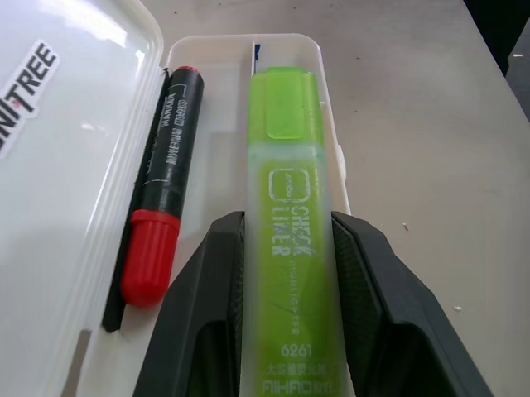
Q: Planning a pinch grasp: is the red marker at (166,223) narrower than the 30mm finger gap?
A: yes
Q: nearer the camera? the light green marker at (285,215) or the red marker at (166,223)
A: the light green marker
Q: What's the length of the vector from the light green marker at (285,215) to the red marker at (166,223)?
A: about 5.6cm
